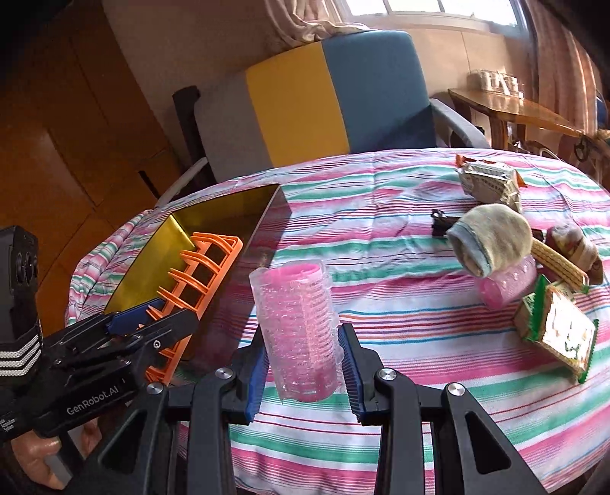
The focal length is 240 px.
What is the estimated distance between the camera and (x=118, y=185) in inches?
39.44

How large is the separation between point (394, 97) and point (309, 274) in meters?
0.951

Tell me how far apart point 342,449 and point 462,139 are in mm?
697

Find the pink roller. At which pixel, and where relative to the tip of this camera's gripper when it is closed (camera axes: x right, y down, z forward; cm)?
[297, 331], offset (-0.4, -0.9, -3.1)

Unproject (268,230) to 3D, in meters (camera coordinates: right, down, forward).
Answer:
(-0.045, -0.047, 0.294)

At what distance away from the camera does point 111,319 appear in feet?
0.465

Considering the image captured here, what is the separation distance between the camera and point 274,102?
2.724 feet

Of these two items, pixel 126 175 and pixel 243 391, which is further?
pixel 126 175

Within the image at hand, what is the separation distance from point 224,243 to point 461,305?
216 millimetres

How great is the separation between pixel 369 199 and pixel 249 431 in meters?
0.324

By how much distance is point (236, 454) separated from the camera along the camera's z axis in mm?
147

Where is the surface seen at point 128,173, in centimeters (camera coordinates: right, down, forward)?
(-108.5, -58.5, 105.9)

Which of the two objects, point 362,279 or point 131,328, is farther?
point 362,279

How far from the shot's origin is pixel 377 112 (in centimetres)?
74.6

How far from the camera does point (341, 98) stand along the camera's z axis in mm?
748

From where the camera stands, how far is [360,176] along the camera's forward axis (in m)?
0.377

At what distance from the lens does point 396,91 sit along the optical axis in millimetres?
666

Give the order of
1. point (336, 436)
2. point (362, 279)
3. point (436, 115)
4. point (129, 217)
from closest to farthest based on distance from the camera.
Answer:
1. point (336, 436)
2. point (362, 279)
3. point (436, 115)
4. point (129, 217)
